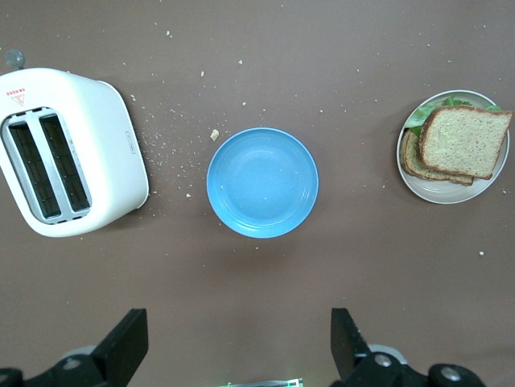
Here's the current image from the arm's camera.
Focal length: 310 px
Operator: how much up/down does the arm need to go, in the end effector's frame, to face the white toaster at (72, 164) straight on
Answer in a sentence.
Robot: The white toaster at (72, 164) is 8.3 centimeters up.
Operator: Along the gripper's pointing direction, would the blue plate at (261, 172) lie beyond a 20 centimeters advance?
Robot: yes
Operator: The blue plate at (261, 172): how far above or below the gripper axis, as the wrist camera sees it? Tell me briefly.
Robot: 7.0 centimeters up in the tool frame.
Operator: What is the lateral distance, with direction, from the gripper tips to the blue plate at (261, 172)? Tell me briefly.
Robot: 1.3 centimeters to the right, more or less.
Operator: What is the depth gap between the gripper fingertips and the white toaster at (72, 164), along the approach direction only? Tell me briefly.
Robot: Around 27.4 centimeters to go.
Operator: Is the white toaster at (72, 164) to your left, gripper-wise?
Robot: yes
